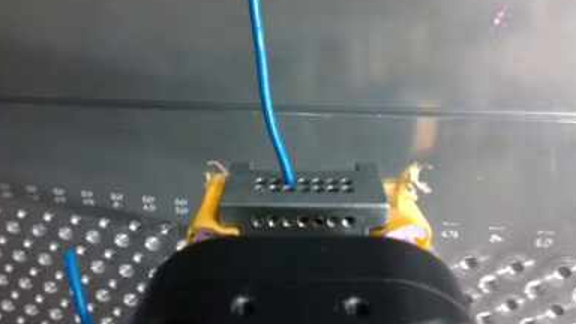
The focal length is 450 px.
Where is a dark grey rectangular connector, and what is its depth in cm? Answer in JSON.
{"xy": [335, 201], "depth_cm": 11.5}
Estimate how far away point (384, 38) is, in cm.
19.4
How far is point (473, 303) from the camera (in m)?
0.218
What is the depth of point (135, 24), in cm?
22.3
